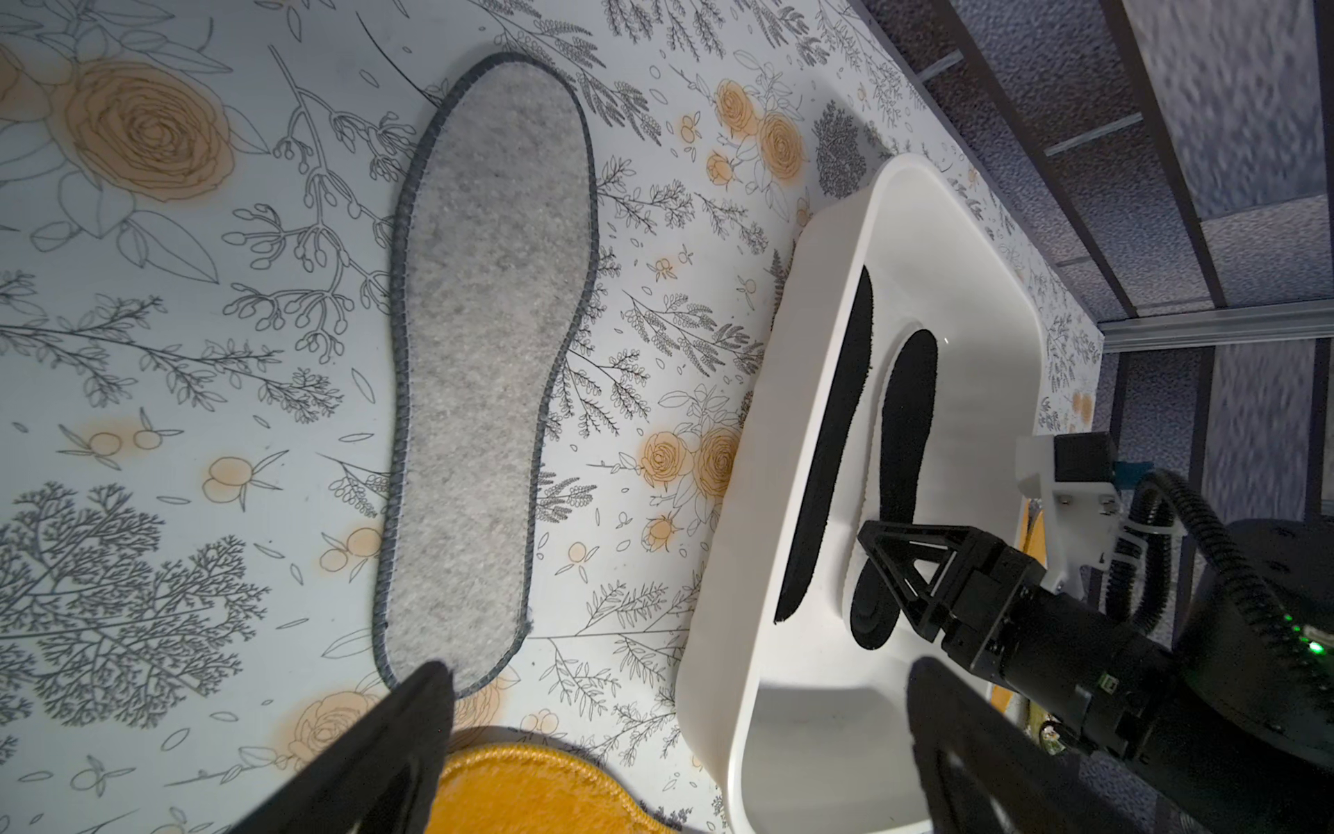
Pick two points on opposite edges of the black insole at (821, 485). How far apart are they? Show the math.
Actual size: about 21.5 cm
Edge pixels: (787, 618), (872, 293)
Size in the image = sqrt((872 - 787)^2 + (618 - 293)^2) = 336 px
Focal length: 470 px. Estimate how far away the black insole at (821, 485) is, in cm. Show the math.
Depth = focal length * actual size / size in the image = 470 * 21.5 / 336 = 30.1 cm
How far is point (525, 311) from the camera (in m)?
0.215
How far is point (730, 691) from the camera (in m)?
0.211
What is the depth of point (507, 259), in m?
0.211
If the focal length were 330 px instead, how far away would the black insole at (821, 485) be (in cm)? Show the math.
Depth = focal length * actual size / size in the image = 330 * 21.5 / 336 = 21.1 cm
